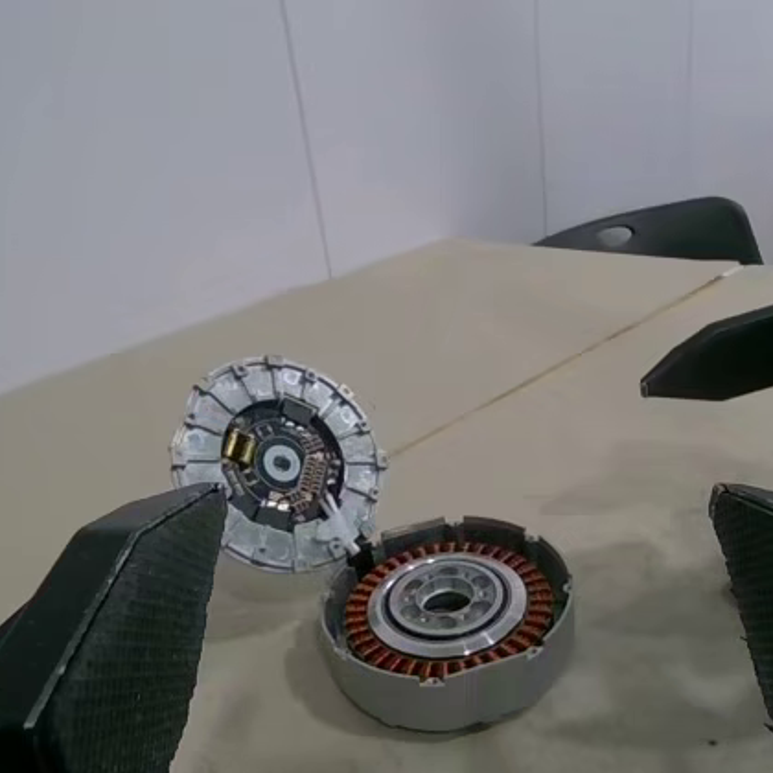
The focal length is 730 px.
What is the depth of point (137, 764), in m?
0.072
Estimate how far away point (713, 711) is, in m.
0.210
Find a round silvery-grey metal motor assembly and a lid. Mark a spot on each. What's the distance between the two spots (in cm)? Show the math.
Round silvery-grey metal motor assembly: at (448, 617), depth: about 22.1 cm
Lid: at (271, 431), depth: about 23.2 cm
Difference in the image plane: about 8.0 cm
Depth difference = 23.2 - 22.1 = 1.1 cm
Distance = sqrt(difference in the image plane^2 + depth difference^2) = sqrt(8.0^2 + 1.1^2) = 8.1 cm
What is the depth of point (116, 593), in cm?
6.9
